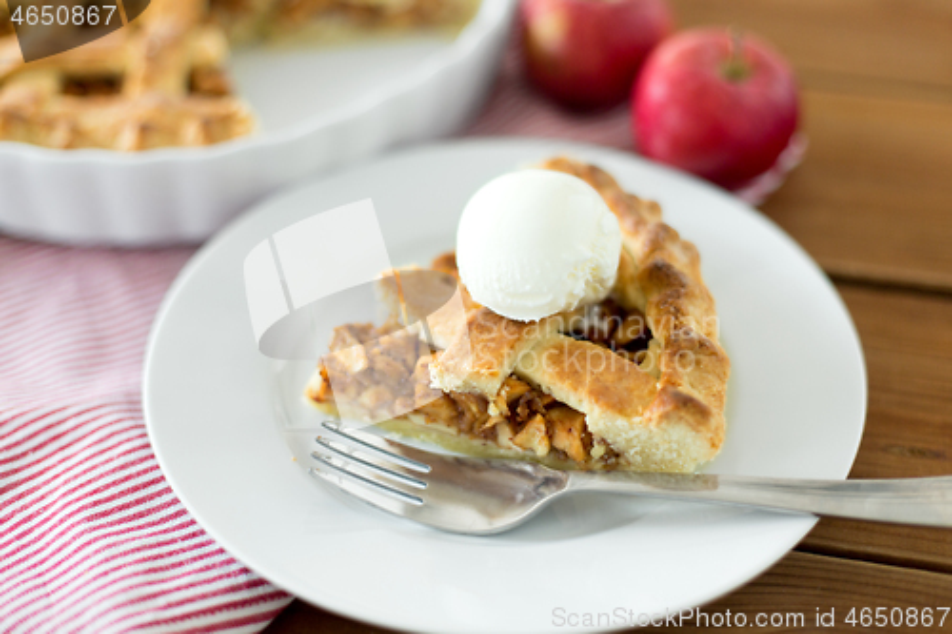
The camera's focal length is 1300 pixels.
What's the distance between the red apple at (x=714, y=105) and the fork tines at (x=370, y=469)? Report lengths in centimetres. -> 21.4
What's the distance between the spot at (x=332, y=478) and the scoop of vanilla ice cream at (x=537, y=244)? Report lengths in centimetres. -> 9.3
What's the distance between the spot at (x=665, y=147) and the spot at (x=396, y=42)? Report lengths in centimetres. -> 17.0
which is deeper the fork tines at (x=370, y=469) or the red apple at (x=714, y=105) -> red apple
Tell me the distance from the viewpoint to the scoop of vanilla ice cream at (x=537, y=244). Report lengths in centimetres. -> 39.2
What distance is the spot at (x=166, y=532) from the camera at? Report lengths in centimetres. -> 38.3
